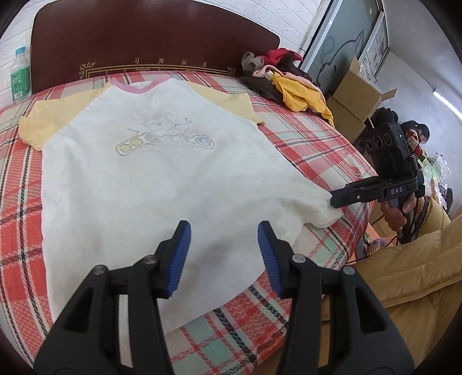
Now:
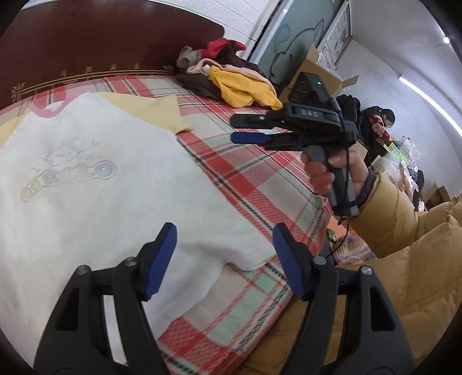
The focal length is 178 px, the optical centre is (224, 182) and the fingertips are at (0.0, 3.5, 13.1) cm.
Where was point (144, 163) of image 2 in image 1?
[237, 142]
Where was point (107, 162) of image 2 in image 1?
[205, 136]
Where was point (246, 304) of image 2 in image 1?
[319, 258]
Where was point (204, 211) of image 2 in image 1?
[290, 180]
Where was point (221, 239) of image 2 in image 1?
[306, 199]
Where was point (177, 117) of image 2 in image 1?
[252, 112]
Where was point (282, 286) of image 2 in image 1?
[341, 250]
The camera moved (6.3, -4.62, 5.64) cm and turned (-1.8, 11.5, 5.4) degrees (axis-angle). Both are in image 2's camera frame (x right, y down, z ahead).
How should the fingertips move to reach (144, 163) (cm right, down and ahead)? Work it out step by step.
Match in image 1: (237, 142)
Lens distortion: too large to triangulate
Depth by eye ≈ 21.8 cm
Right of the camera ≈ -10.5 cm
Down from the camera ≈ -2.5 cm
Offset = (right, down, depth) − fingertips = (-10.5, -2.5, 21.8) − (0.0, 3.5, 13.1) = (-10.5, -6.0, 8.7) cm
Between the fingers? no
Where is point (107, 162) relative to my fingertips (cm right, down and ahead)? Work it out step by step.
Match in image 1: (205, 136)
Lens distortion: too large to triangulate
Depth by eye ≈ 19.2 cm
Right of the camera ≈ -14.9 cm
Down from the camera ≈ -2.5 cm
Offset = (right, down, depth) − fingertips = (-14.9, -2.5, 19.2) − (0.0, 3.5, 13.1) = (-14.9, -6.0, 6.1) cm
Between the fingers? no
